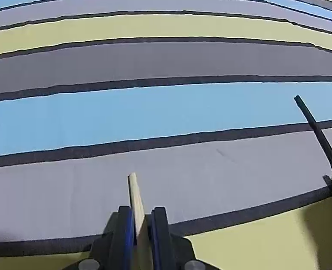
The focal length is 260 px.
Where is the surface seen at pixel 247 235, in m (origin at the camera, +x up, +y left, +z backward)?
(-0.052, -0.044, -0.128)

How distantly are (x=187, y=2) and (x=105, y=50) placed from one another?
0.13 m

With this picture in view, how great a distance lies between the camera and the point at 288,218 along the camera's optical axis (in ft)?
0.45

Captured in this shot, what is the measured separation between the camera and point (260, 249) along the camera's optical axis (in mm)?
124

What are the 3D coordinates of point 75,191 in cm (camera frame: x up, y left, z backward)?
(-2.9, 4.6, -12.8)

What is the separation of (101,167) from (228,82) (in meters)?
0.12

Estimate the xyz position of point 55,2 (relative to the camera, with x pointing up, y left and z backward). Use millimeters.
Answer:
(147, 117, -245)

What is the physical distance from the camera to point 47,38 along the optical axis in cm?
20.2

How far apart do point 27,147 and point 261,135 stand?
14.7 cm

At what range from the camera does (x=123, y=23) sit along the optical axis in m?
0.23

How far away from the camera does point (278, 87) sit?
0.664 feet

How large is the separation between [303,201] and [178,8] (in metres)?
0.22

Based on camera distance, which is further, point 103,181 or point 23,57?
point 23,57

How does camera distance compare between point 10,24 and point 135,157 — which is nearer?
point 135,157

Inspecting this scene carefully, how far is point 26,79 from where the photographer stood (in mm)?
170

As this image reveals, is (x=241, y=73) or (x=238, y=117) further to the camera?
(x=241, y=73)

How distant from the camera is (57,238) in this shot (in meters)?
0.11

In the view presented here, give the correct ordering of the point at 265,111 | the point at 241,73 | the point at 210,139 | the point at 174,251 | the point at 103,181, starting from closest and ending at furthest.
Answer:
the point at 174,251
the point at 103,181
the point at 210,139
the point at 265,111
the point at 241,73

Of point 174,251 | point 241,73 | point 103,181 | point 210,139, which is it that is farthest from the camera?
point 241,73

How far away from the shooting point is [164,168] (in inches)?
5.68

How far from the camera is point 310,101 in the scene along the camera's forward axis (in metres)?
0.20

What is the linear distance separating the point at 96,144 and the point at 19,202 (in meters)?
0.06
